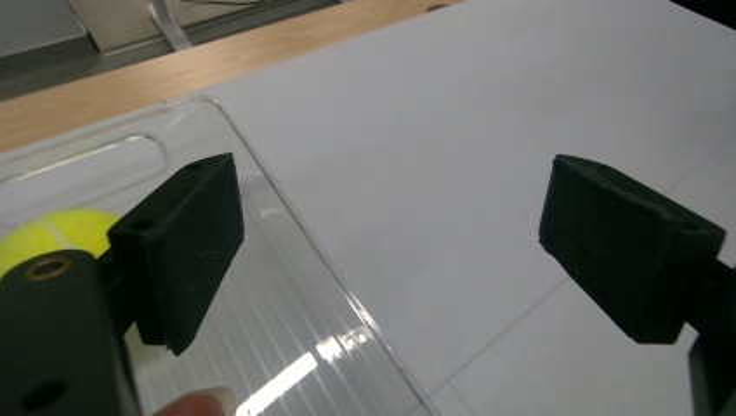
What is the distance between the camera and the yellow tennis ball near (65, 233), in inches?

6.4

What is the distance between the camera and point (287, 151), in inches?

11.2

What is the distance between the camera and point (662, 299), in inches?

2.7

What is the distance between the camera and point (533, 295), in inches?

8.9

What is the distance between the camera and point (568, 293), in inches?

9.0

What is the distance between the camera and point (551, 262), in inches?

9.5

